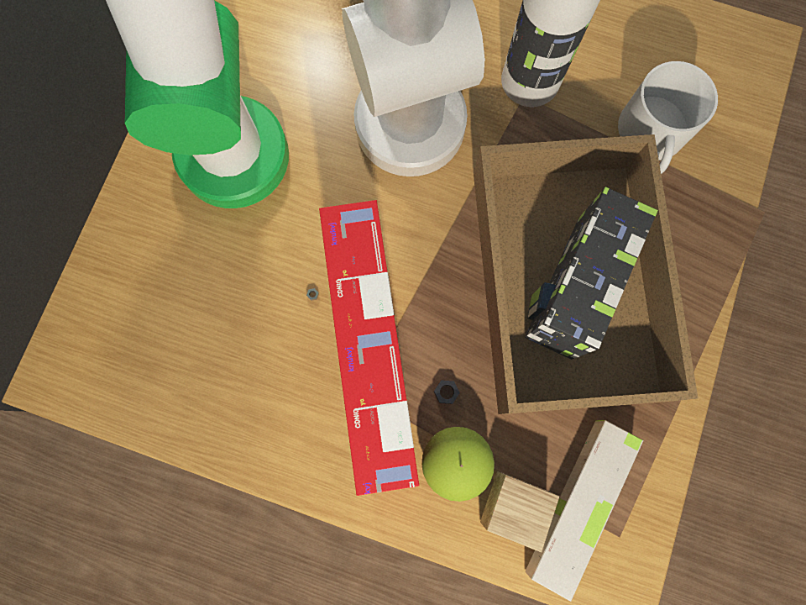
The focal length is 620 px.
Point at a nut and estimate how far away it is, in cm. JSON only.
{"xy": [453, 388], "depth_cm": 71.7}
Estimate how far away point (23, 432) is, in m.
1.371
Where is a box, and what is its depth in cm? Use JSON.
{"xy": [368, 349], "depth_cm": 55.0}
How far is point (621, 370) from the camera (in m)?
0.732
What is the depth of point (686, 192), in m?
0.779
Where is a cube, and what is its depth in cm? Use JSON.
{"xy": [519, 511], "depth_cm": 64.7}
